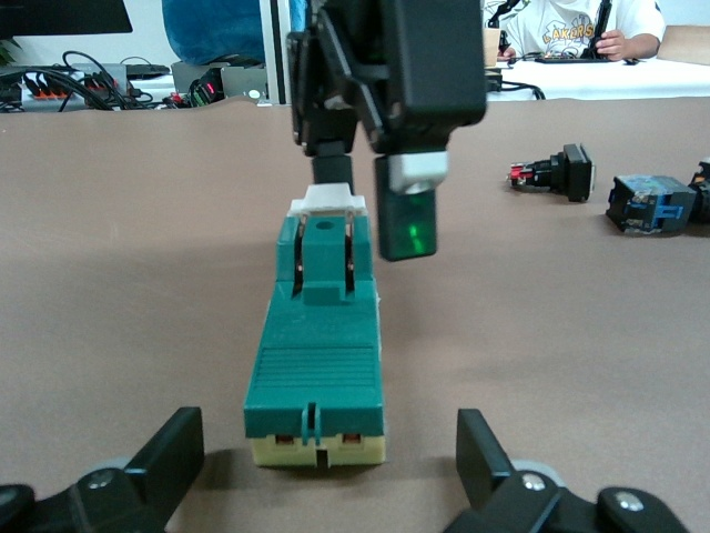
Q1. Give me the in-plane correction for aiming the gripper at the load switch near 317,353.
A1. left: 0.4 centimeters, up: 3.5 centimeters

